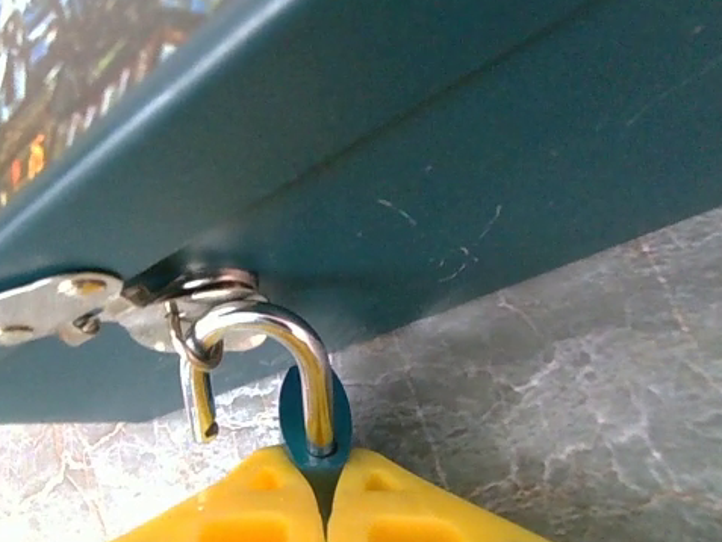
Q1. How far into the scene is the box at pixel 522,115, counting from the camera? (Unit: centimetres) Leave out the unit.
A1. 5.8

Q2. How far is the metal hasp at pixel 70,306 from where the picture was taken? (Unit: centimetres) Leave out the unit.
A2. 6.6

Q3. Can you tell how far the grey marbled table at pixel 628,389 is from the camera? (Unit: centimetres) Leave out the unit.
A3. 8.7

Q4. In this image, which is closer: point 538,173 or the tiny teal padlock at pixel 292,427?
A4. point 538,173

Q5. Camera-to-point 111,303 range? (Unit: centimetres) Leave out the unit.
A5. 7.1

